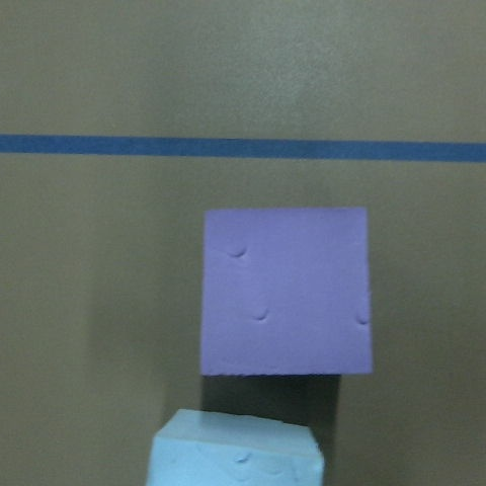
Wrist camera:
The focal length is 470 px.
**Claim one: the purple block located at [287, 306] sits left of the blue block located at [204, 448]. Claim two: the purple block located at [287, 306] sits right of the blue block located at [204, 448]. Which claim is true, the first claim or the second claim?
a) the second claim b) the first claim**
a) the second claim

**For a loop over y counting up from 0 in top-left-origin pixel coordinates, which is reached first, the blue block located at [204, 448] or the purple block located at [287, 306]?
a) the blue block b) the purple block**
b) the purple block

**Listing them left to right as the camera sees them, which should I name first, the purple block located at [287, 306] or the blue block located at [204, 448]?
a) the blue block b) the purple block**
a) the blue block

